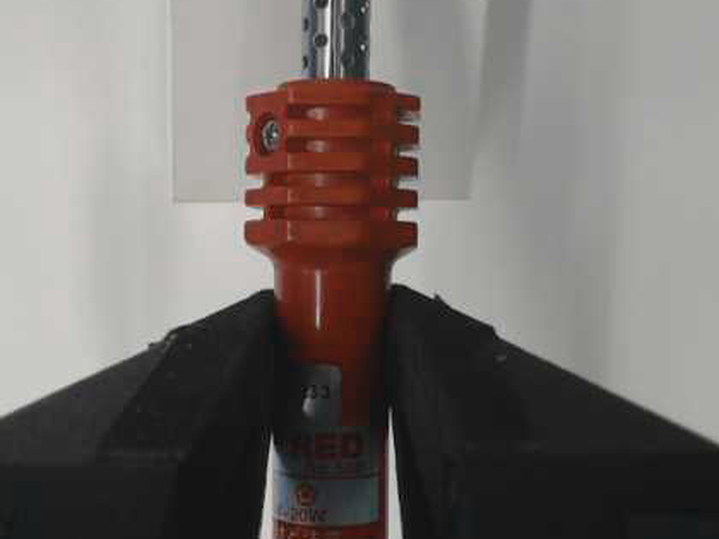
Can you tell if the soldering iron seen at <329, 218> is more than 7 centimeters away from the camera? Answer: Yes.
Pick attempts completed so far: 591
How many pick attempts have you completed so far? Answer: I have completed 591 pick attempts so far.
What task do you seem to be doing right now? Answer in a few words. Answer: Gripping a soldering iron
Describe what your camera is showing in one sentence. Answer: Two dark gripper fingers are closed around the red handle of a tool with a perforated metal shaft, above a pale surface.
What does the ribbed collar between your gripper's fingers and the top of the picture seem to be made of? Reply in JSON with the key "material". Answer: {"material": "plastic"}
